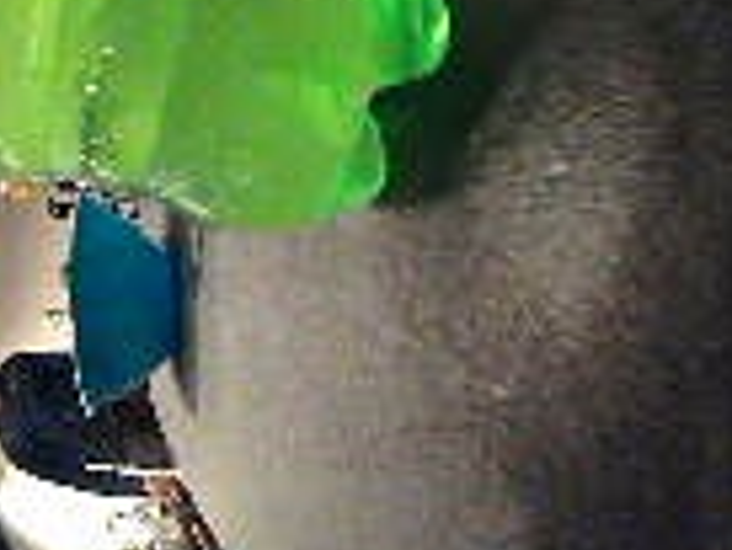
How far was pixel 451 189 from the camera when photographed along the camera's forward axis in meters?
0.071

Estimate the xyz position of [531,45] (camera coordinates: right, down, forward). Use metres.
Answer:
(0.026, -0.036, 0.054)

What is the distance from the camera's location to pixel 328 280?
0.112 meters

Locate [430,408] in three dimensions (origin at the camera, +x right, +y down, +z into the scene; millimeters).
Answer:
(11, 26, 81)

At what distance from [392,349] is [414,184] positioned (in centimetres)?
3.5

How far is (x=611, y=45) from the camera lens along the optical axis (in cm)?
4.2

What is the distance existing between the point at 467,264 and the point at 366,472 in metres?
0.065

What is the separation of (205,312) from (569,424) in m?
0.210

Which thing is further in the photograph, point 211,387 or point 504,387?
point 211,387

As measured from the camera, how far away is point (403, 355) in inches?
3.41

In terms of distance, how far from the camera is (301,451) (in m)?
0.135

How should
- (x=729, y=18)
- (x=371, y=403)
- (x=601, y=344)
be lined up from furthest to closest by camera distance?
(x=371, y=403) > (x=601, y=344) > (x=729, y=18)

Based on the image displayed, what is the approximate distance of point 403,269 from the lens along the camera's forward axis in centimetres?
8.4

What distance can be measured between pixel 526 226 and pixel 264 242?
0.112m

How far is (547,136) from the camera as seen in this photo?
53 mm

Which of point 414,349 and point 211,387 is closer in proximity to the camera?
point 414,349

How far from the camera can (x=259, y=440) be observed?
0.169 metres

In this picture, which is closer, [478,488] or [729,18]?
[729,18]

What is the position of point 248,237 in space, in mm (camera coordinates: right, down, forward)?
(-48, -13, 168)

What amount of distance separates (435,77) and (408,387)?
63 millimetres

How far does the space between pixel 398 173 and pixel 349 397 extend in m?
0.057

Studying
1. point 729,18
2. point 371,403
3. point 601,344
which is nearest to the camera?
point 729,18

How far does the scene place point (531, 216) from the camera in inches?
2.26
